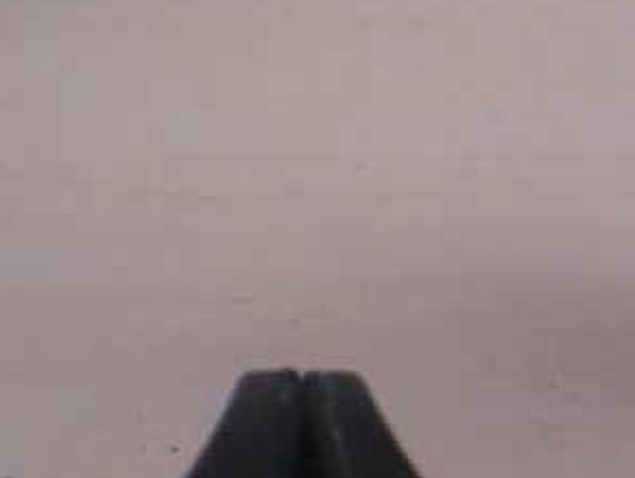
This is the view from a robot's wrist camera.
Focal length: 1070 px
**Question:** Need depth of the spot at pixel 284,400 from the camera.
Options: 21.2 centimetres | 5.6 centimetres | 10.9 centimetres
**Answer:** 10.9 centimetres

**Question:** Please tell me the depth of the spot at pixel 548,177 as seen from the camera.
Options: 44.3 centimetres | 80.7 centimetres | 267.0 centimetres | 146.8 centimetres
**Answer:** 44.3 centimetres

**Question:** Please report the distance between the lens and the spot at pixel 463,441.
Options: 33.9 centimetres | 72.4 centimetres
**Answer:** 33.9 centimetres

**Question:** which is deeper the spot at pixel 433,293 or the spot at pixel 308,393
Options: the spot at pixel 308,393 | the spot at pixel 433,293
**Answer:** the spot at pixel 433,293

**Question:** Less than 60 centimetres between the lens and the spot at pixel 625,177?
Options: Yes | No
**Answer:** Yes

**Question:** Distance of the spot at pixel 472,393 from the lens?
Options: 35.4 centimetres | 54.4 centimetres | 83.5 centimetres
**Answer:** 35.4 centimetres

